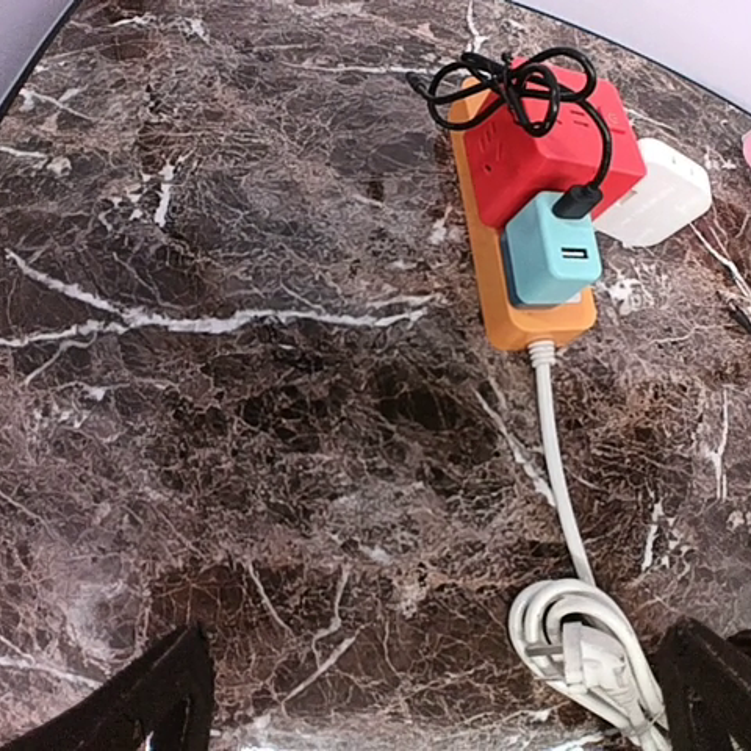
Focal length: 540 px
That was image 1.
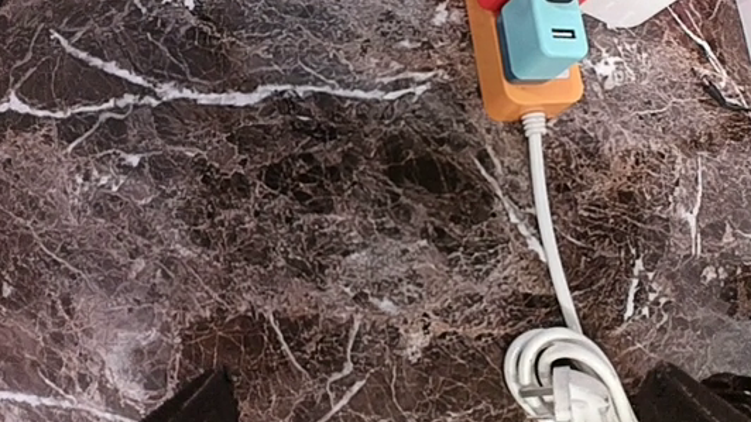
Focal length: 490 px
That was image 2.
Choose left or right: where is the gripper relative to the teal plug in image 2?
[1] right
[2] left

2

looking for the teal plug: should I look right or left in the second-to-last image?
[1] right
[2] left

1

